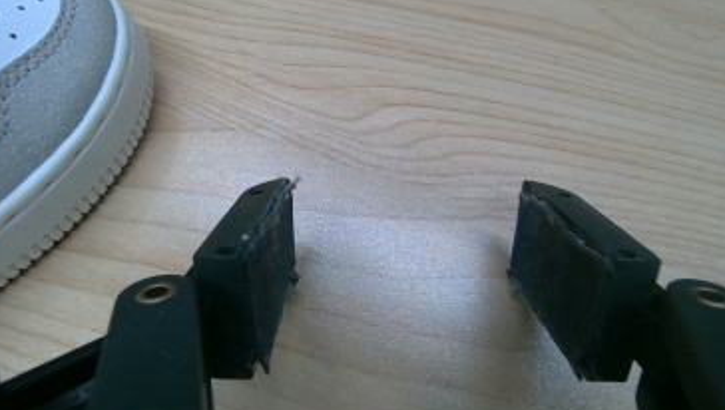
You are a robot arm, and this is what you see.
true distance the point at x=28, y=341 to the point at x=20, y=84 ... 58 mm.
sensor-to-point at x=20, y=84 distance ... 97 mm.
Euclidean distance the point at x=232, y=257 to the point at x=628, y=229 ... 101 mm.
